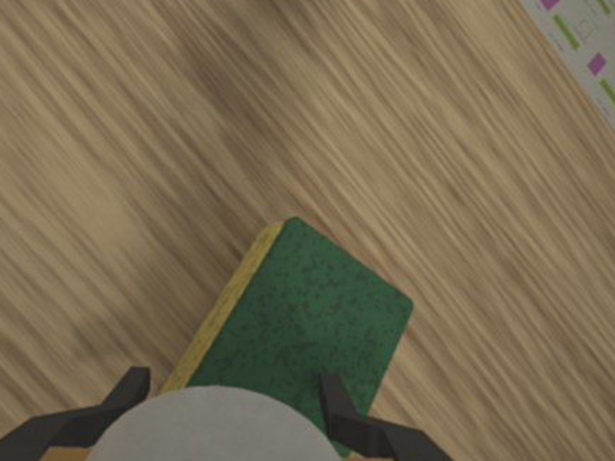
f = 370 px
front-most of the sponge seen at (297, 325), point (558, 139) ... sponge seen at (297, 325)
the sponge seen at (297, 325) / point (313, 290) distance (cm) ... 1.5
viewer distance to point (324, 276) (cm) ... 15.3
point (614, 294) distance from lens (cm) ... 29.3
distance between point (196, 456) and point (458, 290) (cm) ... 20.0
